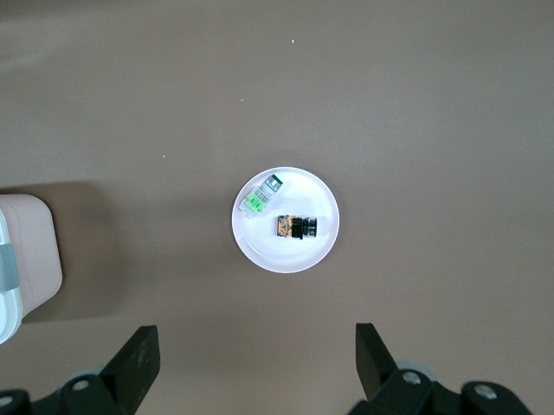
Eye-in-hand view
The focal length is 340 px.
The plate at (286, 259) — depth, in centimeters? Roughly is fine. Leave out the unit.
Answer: 60
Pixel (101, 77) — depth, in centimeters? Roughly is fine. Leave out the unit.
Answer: 58
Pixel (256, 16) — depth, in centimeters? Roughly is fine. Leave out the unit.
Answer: 56
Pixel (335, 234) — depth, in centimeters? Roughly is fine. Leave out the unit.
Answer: 58
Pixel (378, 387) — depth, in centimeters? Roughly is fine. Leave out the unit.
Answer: 11
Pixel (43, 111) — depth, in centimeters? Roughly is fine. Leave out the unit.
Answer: 59
